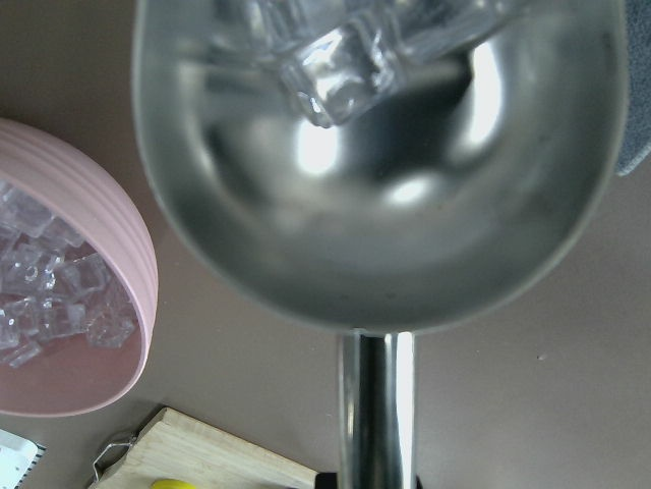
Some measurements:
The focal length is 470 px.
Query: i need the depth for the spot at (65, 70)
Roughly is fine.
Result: About 27 cm
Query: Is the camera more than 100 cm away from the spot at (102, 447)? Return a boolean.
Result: False
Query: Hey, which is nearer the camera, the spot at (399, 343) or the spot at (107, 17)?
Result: The spot at (399, 343)
